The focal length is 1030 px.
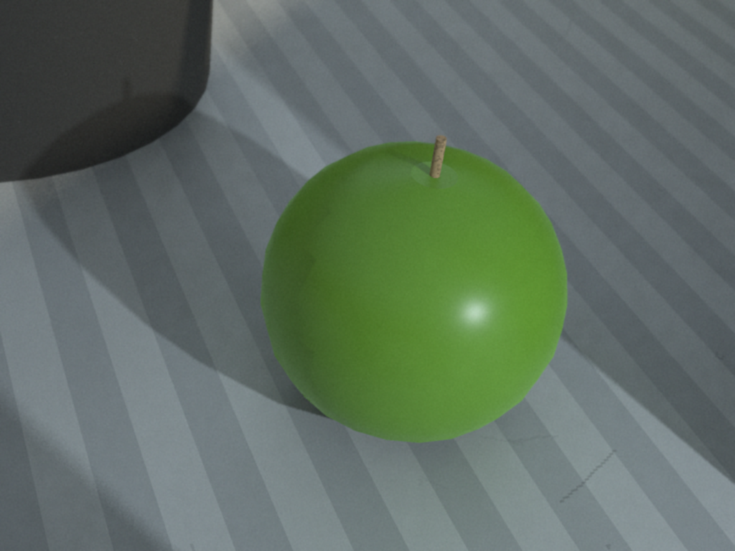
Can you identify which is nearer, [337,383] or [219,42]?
[337,383]

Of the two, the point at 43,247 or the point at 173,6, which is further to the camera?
the point at 173,6

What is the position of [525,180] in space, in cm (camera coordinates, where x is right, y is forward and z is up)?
(5.8, 37.4, 3.5)

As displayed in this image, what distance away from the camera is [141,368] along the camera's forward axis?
0.28 metres

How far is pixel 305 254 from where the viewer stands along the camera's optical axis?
23.7 centimetres

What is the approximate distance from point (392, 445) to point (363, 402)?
37 mm

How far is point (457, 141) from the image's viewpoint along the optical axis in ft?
1.28

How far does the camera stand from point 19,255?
311 mm

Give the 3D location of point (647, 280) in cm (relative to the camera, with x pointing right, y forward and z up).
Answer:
(9.2, 33.7, -0.2)

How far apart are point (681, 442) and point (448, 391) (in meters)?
0.09

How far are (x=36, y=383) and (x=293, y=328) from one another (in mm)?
80

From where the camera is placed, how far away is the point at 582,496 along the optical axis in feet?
0.87

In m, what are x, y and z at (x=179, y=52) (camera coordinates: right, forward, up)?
(-0.065, 0.357, 0.077)

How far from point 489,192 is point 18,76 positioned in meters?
0.16

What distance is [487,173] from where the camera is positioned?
0.811 ft

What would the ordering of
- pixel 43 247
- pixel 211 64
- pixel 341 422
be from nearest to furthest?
pixel 341 422 → pixel 43 247 → pixel 211 64

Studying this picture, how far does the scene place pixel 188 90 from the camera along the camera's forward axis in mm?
375

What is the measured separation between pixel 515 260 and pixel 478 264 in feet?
0.03

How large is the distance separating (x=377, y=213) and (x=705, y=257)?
163 millimetres

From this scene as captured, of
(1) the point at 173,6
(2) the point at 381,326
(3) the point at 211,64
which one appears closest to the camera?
(2) the point at 381,326

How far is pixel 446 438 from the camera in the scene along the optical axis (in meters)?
0.25

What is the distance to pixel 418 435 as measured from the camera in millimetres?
246
